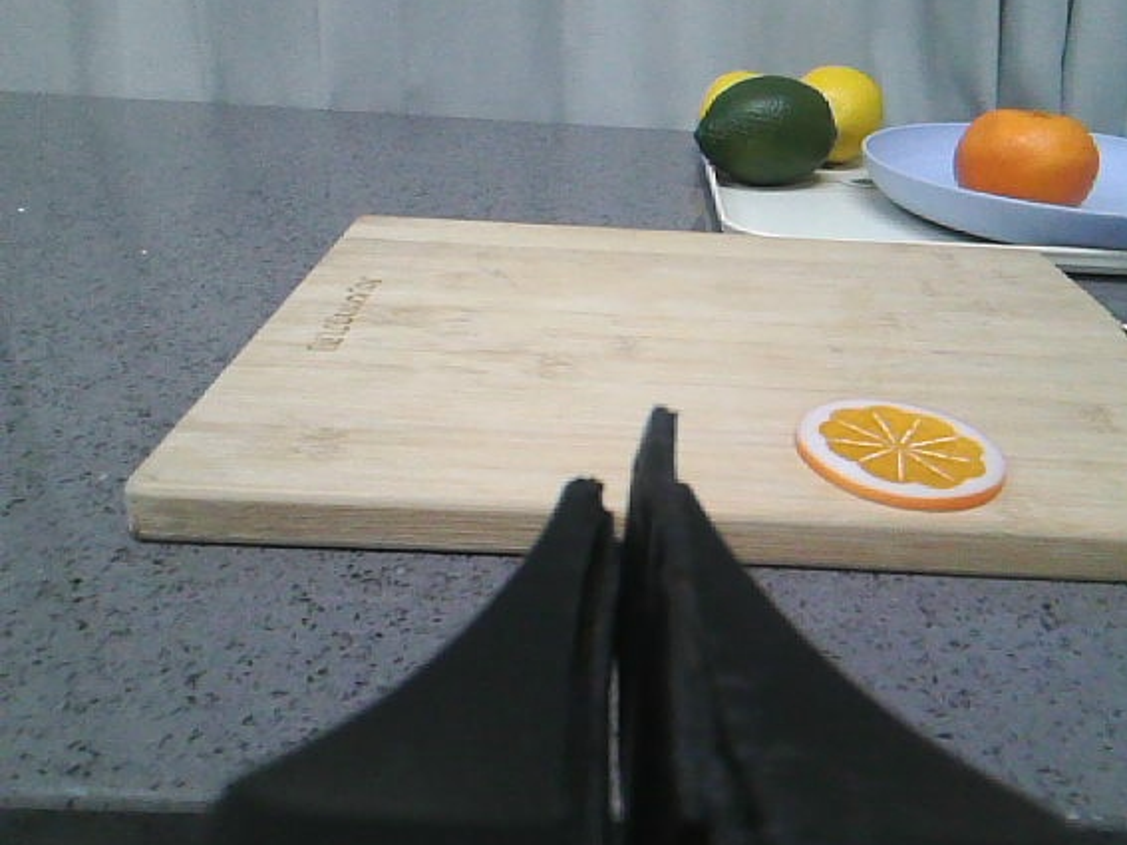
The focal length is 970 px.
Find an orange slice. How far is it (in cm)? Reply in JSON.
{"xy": [903, 454], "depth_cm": 28.1}
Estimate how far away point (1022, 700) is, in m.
0.221
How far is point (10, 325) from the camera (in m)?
0.376
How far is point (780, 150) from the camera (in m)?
0.594
